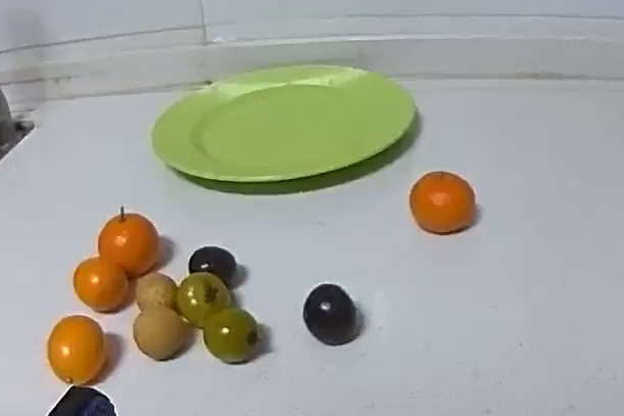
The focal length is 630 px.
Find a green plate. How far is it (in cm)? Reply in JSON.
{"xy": [274, 125], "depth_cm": 52.8}
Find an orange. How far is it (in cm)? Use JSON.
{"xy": [444, 203], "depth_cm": 37.9}
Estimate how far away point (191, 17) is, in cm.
60.7
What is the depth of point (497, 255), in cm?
37.3
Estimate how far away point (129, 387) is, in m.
0.29
